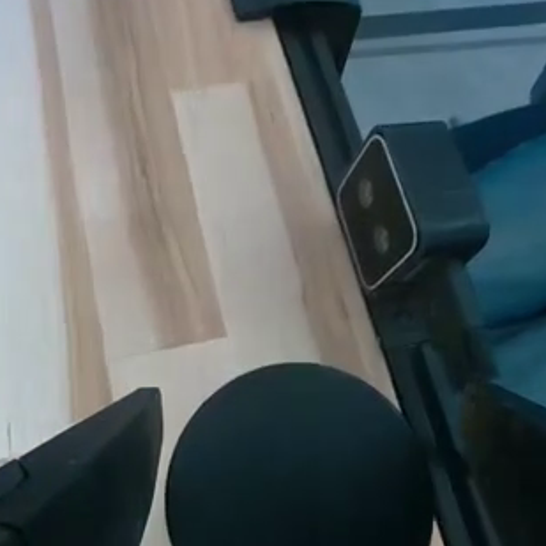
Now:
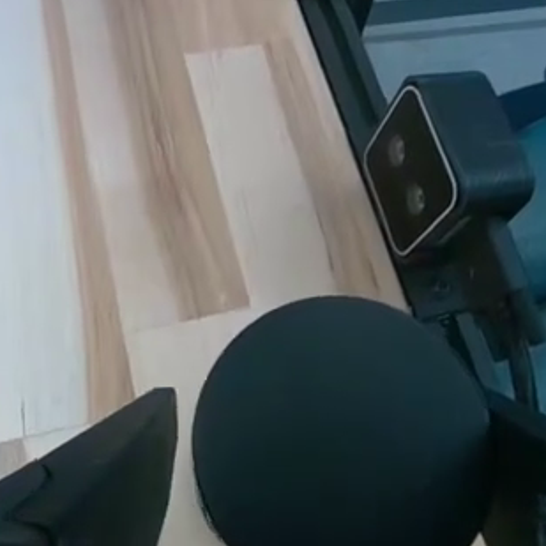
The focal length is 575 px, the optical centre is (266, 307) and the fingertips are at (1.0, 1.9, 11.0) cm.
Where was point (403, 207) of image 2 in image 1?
[371, 245]
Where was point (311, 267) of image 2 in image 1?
[285, 299]
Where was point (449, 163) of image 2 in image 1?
[410, 209]
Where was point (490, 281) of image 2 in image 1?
[447, 320]
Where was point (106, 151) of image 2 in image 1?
[94, 185]
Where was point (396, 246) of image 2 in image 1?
[365, 280]
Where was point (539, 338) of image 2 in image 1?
[493, 373]
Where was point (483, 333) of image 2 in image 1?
[444, 364]
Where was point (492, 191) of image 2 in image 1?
[448, 237]
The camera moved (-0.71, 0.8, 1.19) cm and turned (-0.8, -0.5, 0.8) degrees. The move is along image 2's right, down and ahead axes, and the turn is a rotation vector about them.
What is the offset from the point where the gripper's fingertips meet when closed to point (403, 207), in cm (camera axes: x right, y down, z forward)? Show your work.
Same point in image 1: (371, 245)
Lens distortion: small
Corrected for the turn = (371, 245) rotated by (0.8, 0.5, -0.8) degrees = (375, 235)
Parallax in x = 375 − 403 = -28 px
Pixels from centre = 375 − 266 = 109 px
Depth = (focal length × move right − pixels from centre × move ahead) / parallax = (575 × (-0.71) − 109 × 1.19) / (-28) = (-408.25 − 129.71) / (-28) = -537.96 / (-28) = 19.2 cm
Right of the camera = (x − centre x) × depth / focal length = (403 − 266) × 19.2 / 575 = 4.6 cm
Down from the camera = (y − centre y) × depth / focal length = (207 − 307) × 19.2 / 575 = -3.3 cm
Offset = (right, down, depth) − fingertips = (4.6, -3.3, 19.2) − (1.0, 1.9, 11.0) = (3.6, -5.2, 8.2) cm
Between the fingers? no
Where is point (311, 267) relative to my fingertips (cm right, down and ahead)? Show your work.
Same point in image 1: (285, 299)
Lens distortion: small
Corrected for the turn = (285, 299) rotated by (0.8, 0.5, -0.8) degrees = (290, 291)
Parallax in y = 291 − 267 = 24 px
Pixels from centre = 291 − 307 = -16 px
Depth = (focal length × move down − pixels from centre × move ahead) / parallax = (575 × 0.8 − (-16) × 1.19) / 24 = (460 − (-19.04)) / 24 = 479.04 / 24 = 20.0 cm
Right of the camera = (x − centre x) × depth / focal length = (311 − 266) × 20.0 / 575 = 1.6 cm
Down from the camera = (y − centre y) × depth / focal length = (267 − 307) × 20.0 / 575 = -1.4 cm
Offset = (right, down, depth) − fingertips = (1.6, -1.4, 20.0) − (1.0, 1.9, 11.0) = (0.6, -3.3, 9.0) cm
Between the fingers? no
